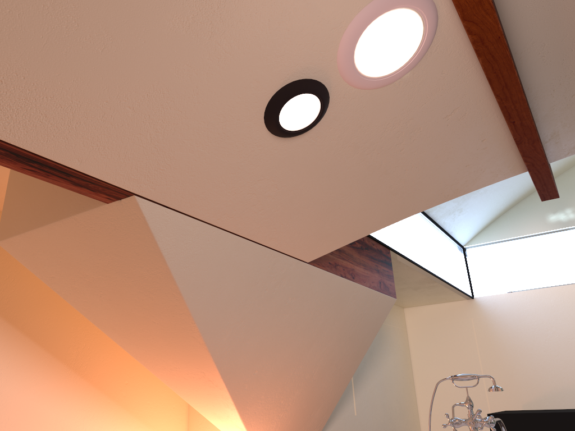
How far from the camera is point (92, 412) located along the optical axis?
2777mm

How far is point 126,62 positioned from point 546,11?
148 cm

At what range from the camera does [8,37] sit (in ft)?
3.58

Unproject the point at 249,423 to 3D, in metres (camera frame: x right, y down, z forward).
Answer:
(-0.21, 1.03, 2.71)

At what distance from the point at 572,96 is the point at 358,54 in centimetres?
134

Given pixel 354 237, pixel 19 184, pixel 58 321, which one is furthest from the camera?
pixel 58 321

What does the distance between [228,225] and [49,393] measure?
148 centimetres

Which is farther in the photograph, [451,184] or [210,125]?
[451,184]

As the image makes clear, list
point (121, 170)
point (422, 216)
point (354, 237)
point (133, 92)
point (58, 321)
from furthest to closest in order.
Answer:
1. point (422, 216)
2. point (58, 321)
3. point (354, 237)
4. point (121, 170)
5. point (133, 92)

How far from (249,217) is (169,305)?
1.57ft

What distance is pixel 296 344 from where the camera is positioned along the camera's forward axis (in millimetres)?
2706

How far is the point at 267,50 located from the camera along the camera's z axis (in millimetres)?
1429

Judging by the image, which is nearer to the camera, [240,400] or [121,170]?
[121,170]

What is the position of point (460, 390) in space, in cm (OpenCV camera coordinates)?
(184, 166, 531)

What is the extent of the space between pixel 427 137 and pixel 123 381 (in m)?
2.23

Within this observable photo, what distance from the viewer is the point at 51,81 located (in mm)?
1204

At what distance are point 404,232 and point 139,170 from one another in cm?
292

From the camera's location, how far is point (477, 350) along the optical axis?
5.32 meters

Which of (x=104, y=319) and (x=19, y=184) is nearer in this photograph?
(x=19, y=184)

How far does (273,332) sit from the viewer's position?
2.49 m

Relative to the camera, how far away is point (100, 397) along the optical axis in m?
2.84

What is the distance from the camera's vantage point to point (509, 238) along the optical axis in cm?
548

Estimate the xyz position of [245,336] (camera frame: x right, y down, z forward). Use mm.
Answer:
(-196, 477, 2337)
